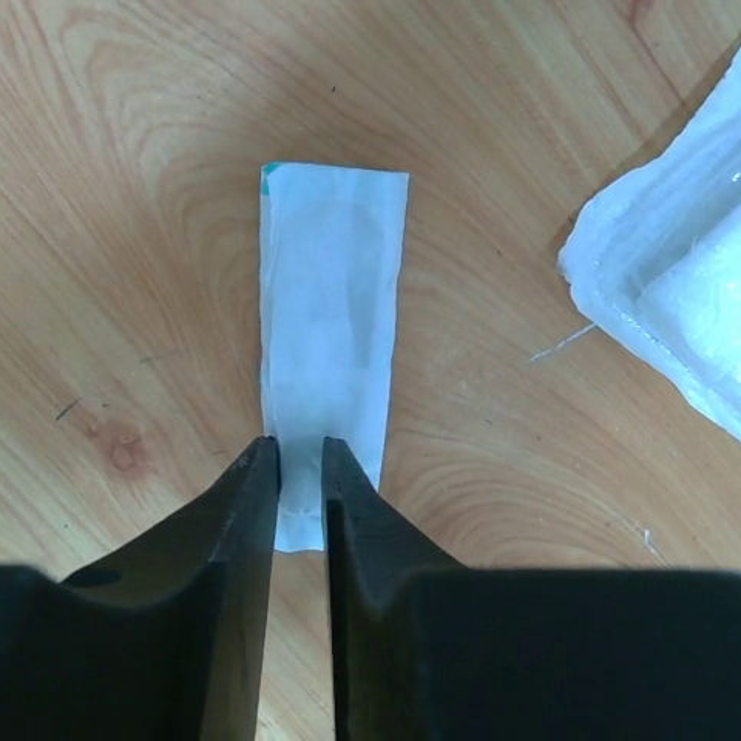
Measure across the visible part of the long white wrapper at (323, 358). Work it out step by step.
Physical size ~ 2.8 cm
Endpoints: (261, 356), (391, 361)
Size in pixels = sqrt((391 - 261)**2 + (361 - 356)**2) = 130 px
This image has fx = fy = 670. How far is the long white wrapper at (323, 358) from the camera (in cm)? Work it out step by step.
Distance = focal length * physical size / size in pixels = 670 * 2.8 / 130 = 14.4 cm
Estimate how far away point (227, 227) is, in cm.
13.8
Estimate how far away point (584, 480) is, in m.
0.154
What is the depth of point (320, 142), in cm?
13.3
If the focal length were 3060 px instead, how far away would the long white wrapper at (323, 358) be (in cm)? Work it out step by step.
Distance = focal length * physical size / size in pixels = 3060 * 2.8 / 130 = 65.9 cm
